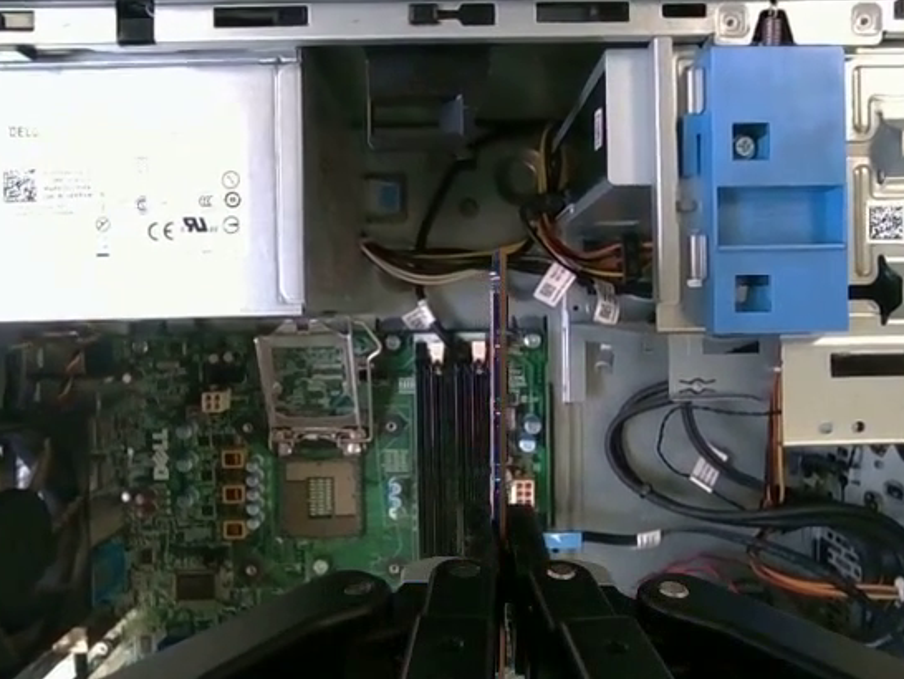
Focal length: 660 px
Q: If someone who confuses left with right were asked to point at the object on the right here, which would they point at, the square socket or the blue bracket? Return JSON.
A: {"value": "the square socket"}
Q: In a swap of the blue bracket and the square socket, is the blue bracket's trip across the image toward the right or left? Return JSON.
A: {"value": "left"}
